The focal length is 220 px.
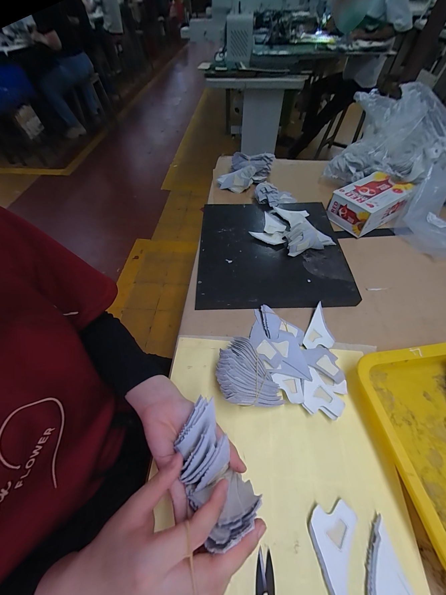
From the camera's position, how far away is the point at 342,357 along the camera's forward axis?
1.172 ft

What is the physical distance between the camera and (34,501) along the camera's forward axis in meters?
0.241

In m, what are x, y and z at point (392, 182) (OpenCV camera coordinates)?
(0.390, -0.266, 0.497)

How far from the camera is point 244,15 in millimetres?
1045

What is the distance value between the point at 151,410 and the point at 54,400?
104 mm

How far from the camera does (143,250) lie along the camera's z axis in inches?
56.90

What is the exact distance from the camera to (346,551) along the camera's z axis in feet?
0.774

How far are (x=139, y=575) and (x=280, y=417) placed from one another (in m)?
0.212

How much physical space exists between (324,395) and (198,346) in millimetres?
209

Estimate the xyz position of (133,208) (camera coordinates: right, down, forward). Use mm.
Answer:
(-711, -706, 1703)

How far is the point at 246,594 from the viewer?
0.223m

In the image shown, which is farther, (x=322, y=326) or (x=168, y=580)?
(x=322, y=326)

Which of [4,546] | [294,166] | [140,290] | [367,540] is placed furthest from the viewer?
[140,290]

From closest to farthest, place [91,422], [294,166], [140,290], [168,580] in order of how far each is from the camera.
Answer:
[168,580]
[91,422]
[294,166]
[140,290]

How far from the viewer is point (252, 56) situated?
1.133 metres

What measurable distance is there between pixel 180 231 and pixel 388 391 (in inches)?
58.80

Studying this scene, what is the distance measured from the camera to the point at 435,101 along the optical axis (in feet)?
1.516

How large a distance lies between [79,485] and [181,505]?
194 mm

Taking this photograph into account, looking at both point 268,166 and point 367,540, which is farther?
point 268,166

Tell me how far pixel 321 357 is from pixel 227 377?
0.163 meters

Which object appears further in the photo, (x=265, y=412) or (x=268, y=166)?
(x=268, y=166)

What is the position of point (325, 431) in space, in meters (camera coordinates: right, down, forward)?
(0.142, 0.186, 0.299)

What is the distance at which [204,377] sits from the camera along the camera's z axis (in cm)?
34.7
